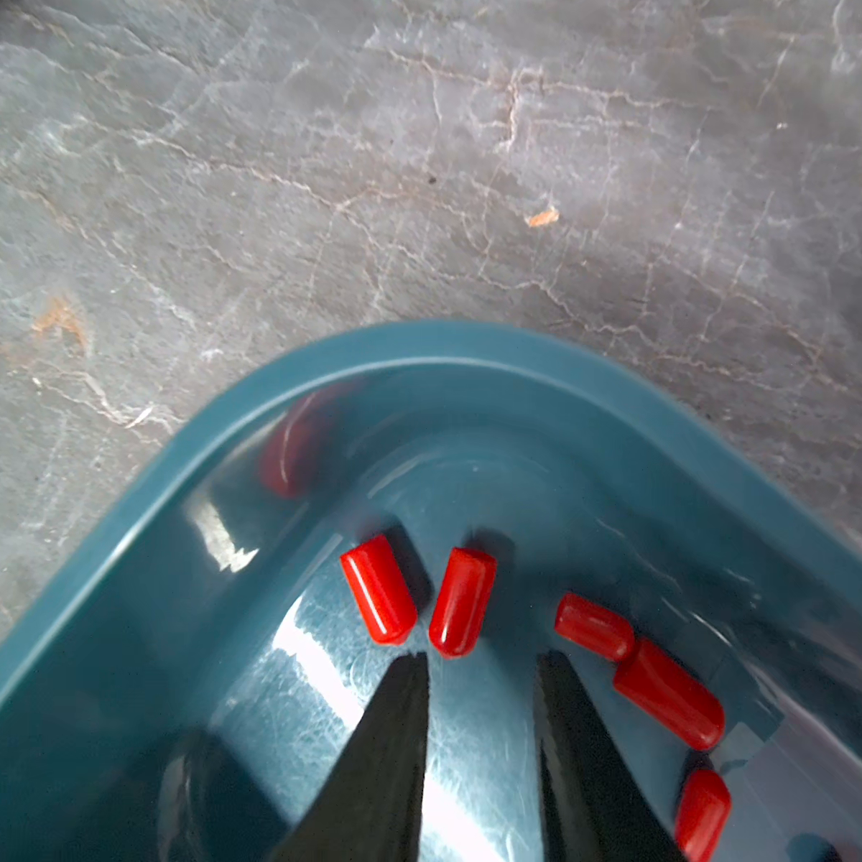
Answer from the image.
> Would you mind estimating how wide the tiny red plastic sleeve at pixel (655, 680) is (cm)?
approximately 1.2cm
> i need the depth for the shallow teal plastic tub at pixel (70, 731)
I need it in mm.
approximately 81mm
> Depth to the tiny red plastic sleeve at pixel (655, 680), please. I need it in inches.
approximately 4.3in
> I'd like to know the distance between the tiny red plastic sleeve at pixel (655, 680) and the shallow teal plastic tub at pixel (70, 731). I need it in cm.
approximately 11.2cm
